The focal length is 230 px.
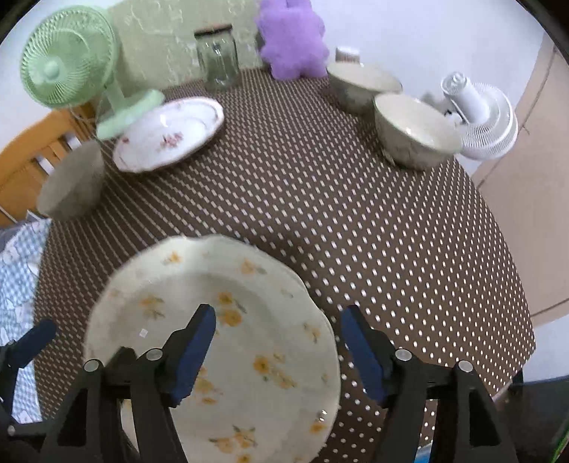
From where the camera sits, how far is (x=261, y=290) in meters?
0.15

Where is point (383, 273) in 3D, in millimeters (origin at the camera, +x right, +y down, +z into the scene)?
(94, 38, 202)

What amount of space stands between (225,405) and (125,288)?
12.3cm

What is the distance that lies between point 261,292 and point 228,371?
0.07 m

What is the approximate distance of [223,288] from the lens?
0.16m

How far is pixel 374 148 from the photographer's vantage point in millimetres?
292

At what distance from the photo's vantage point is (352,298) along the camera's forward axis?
191mm

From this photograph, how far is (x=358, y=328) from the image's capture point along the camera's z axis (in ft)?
0.29

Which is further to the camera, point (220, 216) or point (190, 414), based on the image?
point (220, 216)

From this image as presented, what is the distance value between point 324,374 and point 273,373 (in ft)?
0.12

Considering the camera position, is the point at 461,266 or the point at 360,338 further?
the point at 461,266

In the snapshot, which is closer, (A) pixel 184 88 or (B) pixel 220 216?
(B) pixel 220 216

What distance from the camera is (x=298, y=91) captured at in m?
0.38

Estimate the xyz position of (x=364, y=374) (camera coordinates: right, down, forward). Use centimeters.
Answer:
(3.2, 5.6, 7.4)

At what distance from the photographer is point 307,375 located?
0.417 feet

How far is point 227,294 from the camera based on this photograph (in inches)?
6.38

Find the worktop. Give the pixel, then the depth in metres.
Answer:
(336, 202), 0.244 metres

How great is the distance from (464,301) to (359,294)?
0.13 m
